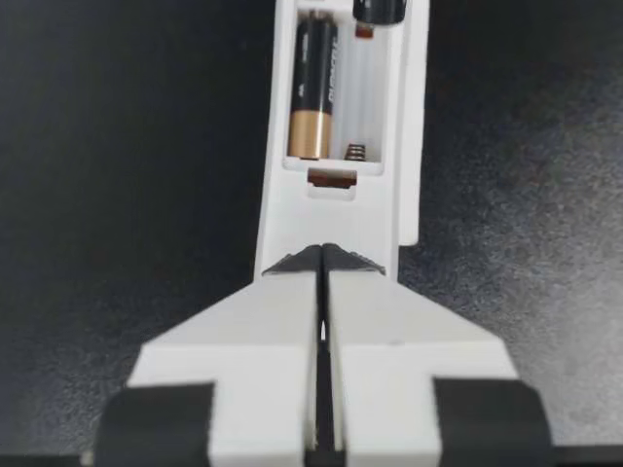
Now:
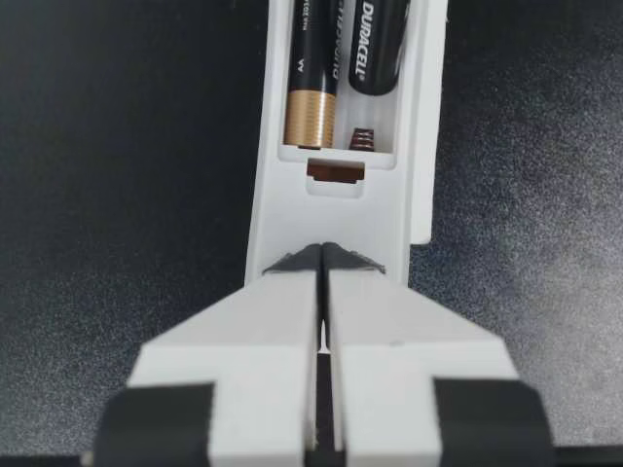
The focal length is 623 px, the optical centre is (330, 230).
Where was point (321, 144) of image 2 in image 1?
[320, 156]
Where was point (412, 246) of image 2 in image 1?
[400, 247]
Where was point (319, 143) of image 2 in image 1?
[318, 155]
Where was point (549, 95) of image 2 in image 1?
[519, 115]
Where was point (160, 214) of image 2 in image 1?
[180, 222]
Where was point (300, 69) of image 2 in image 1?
[300, 93]
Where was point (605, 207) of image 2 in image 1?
[571, 211]
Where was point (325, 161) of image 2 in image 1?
[323, 170]
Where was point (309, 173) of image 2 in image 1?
[309, 180]
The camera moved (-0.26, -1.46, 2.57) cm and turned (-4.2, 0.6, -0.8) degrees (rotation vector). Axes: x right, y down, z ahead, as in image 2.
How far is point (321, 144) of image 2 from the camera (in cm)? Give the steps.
Match in image 1: (320, 156)
Lens distortion: small
With the camera's turn undone = (320, 156) rotated by (4.2, -0.6, 0.8) degrees = (315, 109)
Disparity in y = 109 − 144 = -35 px
Pixels from centre = 109 − 230 = -121 px
Depth = (focal length × move down − pixels from centre × move ahead) / disparity = (623 × (-1.46) − (-121) × 2.57) / (-35) = (-909.58 − (-310.97)) / (-35) = -598.61 / (-35) = 17.1 cm
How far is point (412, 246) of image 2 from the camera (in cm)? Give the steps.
Match in image 1: (400, 247)
Lens distortion: small
With the camera's turn undone = (400, 247) rotated by (4.2, -0.6, 0.8) degrees = (394, 202)
Disparity in y = 202 − 246 = -44 px
Pixels from centre = 202 − 230 = -28 px
Depth = (focal length × move down − pixels from centre × move ahead) / disparity = (623 × (-1.46) − (-28) × 2.57) / (-44) = (-909.58 − (-71.96)) / (-44) = -837.62 / (-44) = 19.0 cm
